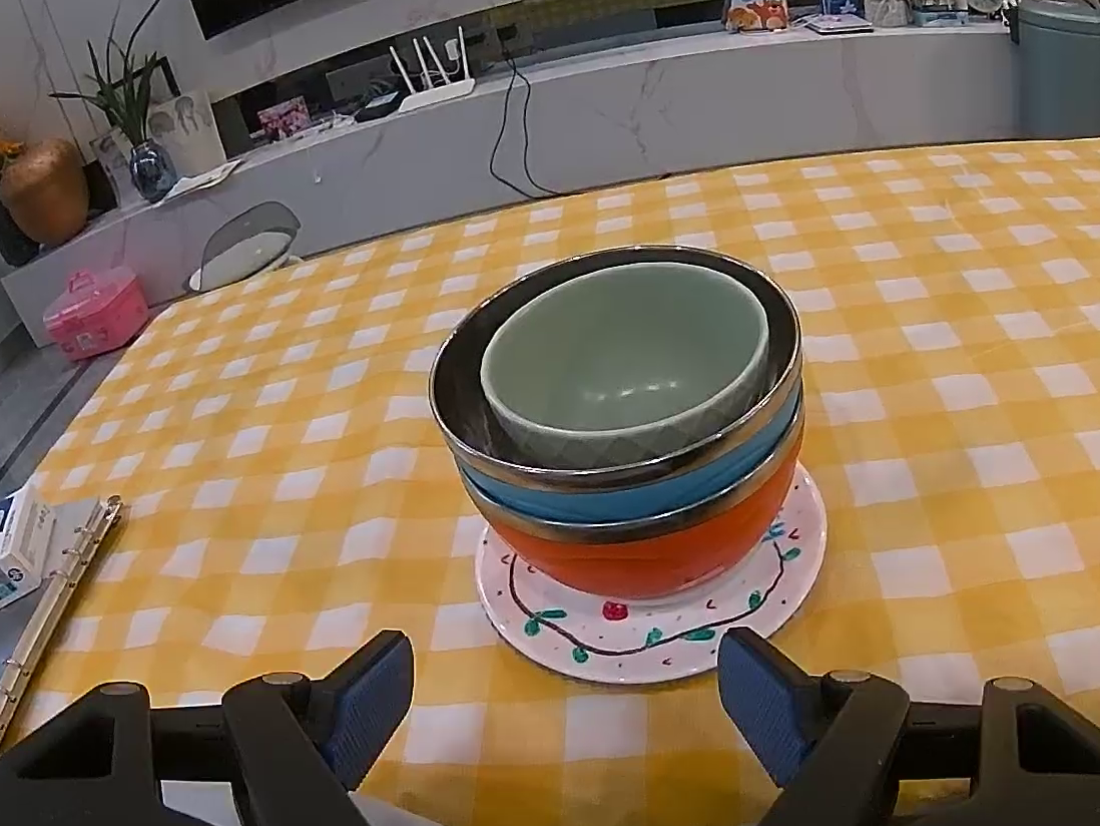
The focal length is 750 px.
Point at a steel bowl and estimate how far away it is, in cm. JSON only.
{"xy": [480, 445], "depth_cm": 23.0}
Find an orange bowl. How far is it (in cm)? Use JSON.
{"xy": [641, 567], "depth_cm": 23.0}
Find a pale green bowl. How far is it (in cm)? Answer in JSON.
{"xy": [636, 359], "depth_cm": 26.4}
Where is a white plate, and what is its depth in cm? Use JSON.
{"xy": [586, 636], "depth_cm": 27.6}
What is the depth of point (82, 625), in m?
0.36
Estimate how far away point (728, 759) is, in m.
0.24
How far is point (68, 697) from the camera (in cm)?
31.9
